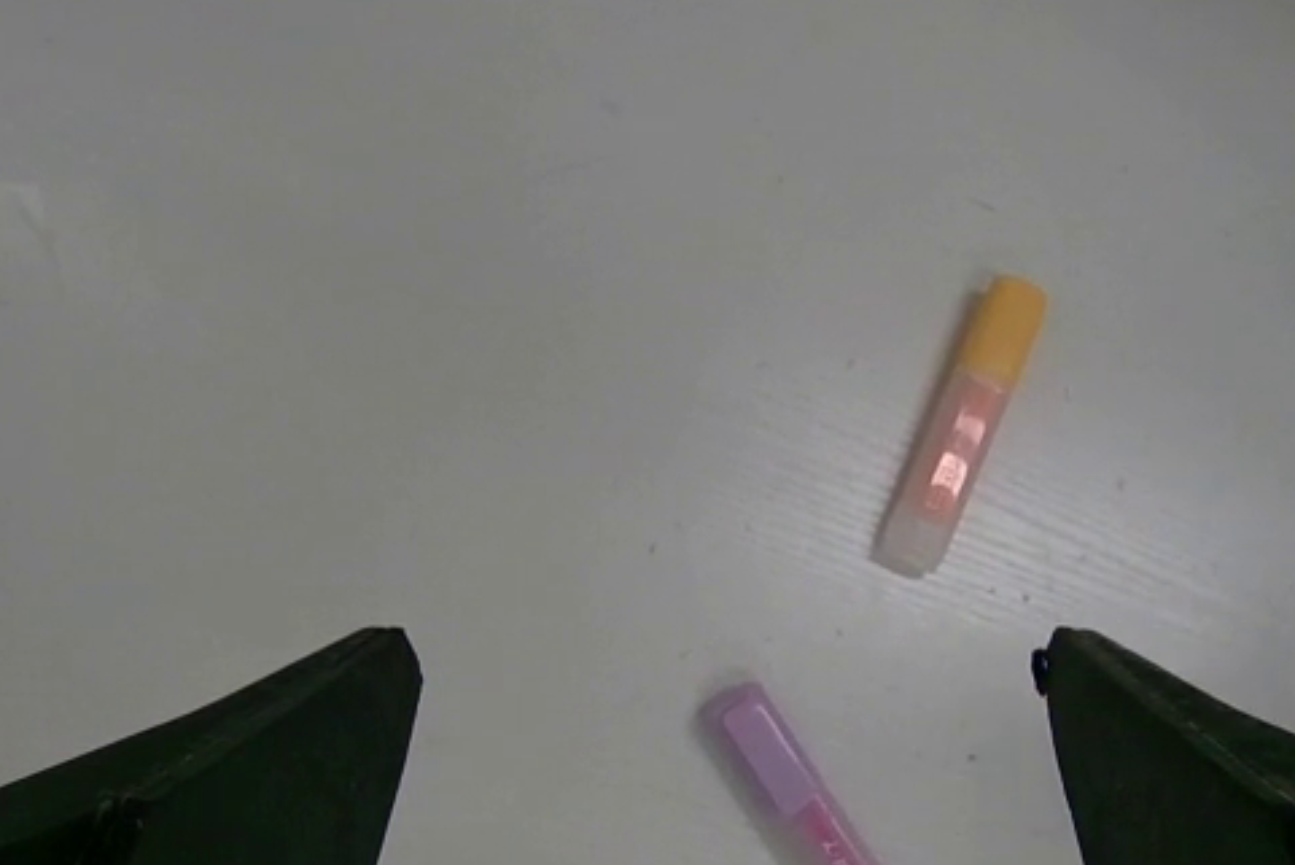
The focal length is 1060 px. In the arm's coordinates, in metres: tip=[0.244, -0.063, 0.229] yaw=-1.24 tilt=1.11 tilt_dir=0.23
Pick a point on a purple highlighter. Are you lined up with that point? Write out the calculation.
Purple highlighter: pixel (819, 839)
Spot straight below the gripper: (631, 717)
Error right in the picture ~ 0.062 m
Error up in the picture ~ -0.040 m
Picture right, in the arm's axes = (cos(yaw), sin(yaw)) = (cos(-1.24), sin(-1.24)) = (0.325, -0.946)
Picture up, in the arm's axes = (-sin(yaw), cos(yaw)) = (0.946, 0.325)
Move = error right * picture right + error up * picture up = 0.062 * (0.325, -0.946) + (-0.040) * (0.946, 0.325) = (-0.018, -0.072) m
New position = tip + move = (0.244, -0.063) + (-0.018, -0.072) = (0.226, -0.135) m
Distance to move = sqrt((-0.018)**2 + (-0.072)**2) = 0.074 m
Lined up (within 0.02 m)? 0.074 >= 0.02, so no
